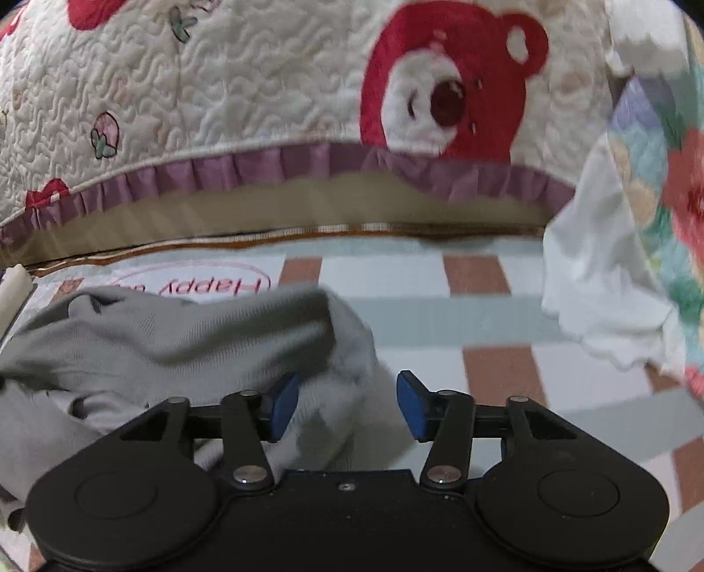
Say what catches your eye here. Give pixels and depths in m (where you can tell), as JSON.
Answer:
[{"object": "floral fabric", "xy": [677, 211]}, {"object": "quilted cover", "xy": [247, 88], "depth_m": 0.278}]

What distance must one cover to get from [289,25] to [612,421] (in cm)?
47.0

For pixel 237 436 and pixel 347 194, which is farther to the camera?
pixel 347 194

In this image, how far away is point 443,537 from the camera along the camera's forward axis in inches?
1.62

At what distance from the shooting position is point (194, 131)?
0.313 m

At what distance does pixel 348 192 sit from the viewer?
0.369m

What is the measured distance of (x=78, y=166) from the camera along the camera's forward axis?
1.096 feet

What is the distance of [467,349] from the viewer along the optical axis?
270 millimetres

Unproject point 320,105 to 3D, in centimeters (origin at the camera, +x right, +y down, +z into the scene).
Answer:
(-2.5, -20.5, 29.2)

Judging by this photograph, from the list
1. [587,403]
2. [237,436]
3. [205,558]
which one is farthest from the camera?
[587,403]

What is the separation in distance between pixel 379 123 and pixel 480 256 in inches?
7.31

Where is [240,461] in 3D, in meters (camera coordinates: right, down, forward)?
(-0.022, 0.032, 0.060)

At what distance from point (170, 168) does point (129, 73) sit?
5.69 inches

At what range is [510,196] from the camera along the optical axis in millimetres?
338

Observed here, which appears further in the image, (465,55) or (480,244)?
(480,244)

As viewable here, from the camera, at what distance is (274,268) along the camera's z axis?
1.214 ft

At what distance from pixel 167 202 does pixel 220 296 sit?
173 millimetres

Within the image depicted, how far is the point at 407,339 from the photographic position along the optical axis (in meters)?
0.286
